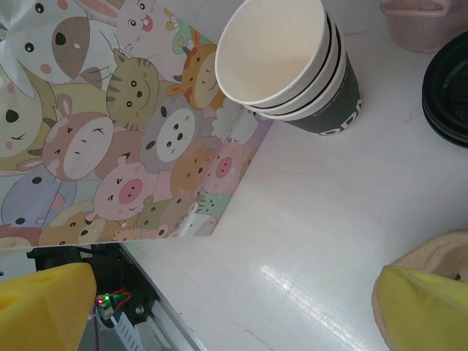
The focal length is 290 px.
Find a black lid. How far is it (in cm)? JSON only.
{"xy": [446, 77], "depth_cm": 22.5}
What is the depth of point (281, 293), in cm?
31.9
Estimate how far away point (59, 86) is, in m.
0.169
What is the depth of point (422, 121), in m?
0.257
